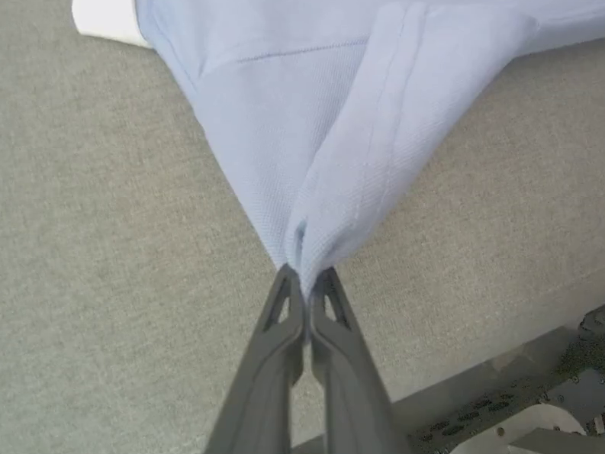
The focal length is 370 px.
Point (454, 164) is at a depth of 212 mm.
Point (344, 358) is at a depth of 71 mm.
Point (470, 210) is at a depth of 210 mm.
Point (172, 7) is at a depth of 201 mm.
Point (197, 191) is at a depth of 191 mm.
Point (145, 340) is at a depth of 177 mm.
